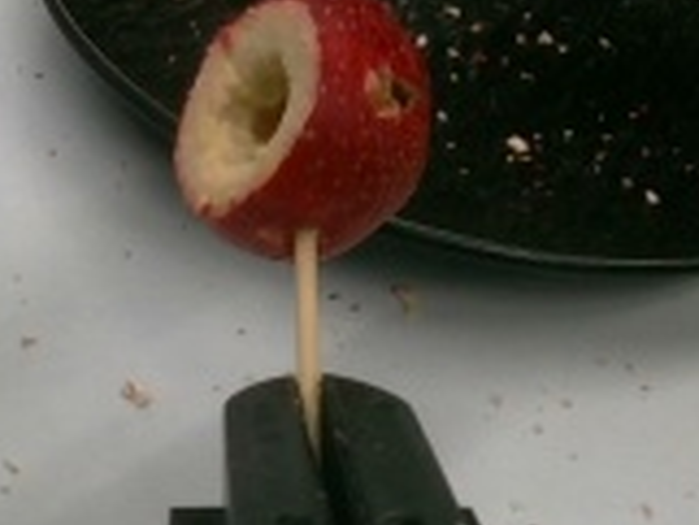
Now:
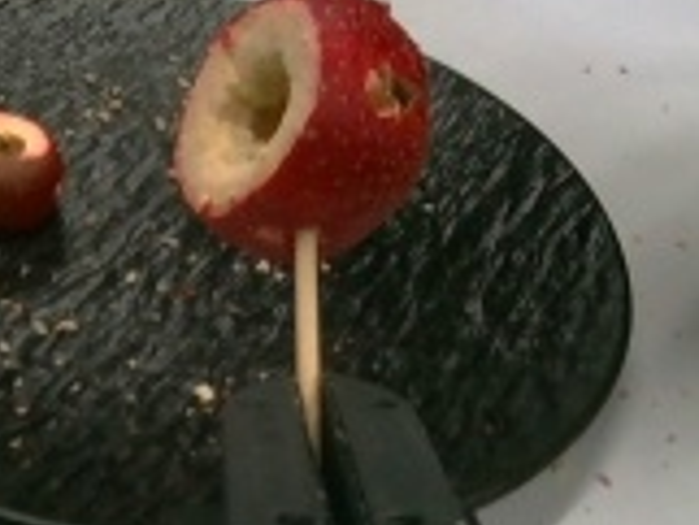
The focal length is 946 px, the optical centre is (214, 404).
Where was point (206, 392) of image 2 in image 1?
[518, 147]
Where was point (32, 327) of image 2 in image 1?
hidden
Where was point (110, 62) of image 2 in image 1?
out of view
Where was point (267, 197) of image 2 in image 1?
on the gripper
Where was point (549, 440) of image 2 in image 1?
out of view
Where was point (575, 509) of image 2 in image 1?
out of view
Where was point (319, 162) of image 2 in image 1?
on the gripper
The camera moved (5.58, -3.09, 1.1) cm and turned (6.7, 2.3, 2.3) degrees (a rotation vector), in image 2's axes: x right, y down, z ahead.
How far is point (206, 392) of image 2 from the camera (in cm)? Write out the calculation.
Match in image 1: (518, 147)
Lens distortion: small
Corrected for the turn = (518, 147) rotated by (-6.7, -2.3, -2.3) degrees = (462, 254)
Parallax in x = 462 − 206 = 256 px
Pixels from centre = 462 − 214 = 248 px
Depth = (focal length × move right − pixels from centre × move ahead) ÷ parallax = (946 × 5.58 − 248 × 1.1) ÷ 256 = (5278.68 − 272.8) ÷ 256 = 5005.88 ÷ 256 = 19.6 cm
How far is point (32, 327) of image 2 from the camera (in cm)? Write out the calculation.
Match in image 1: hidden, so can't triangulate
Depth by eye ≈ 20.2 cm
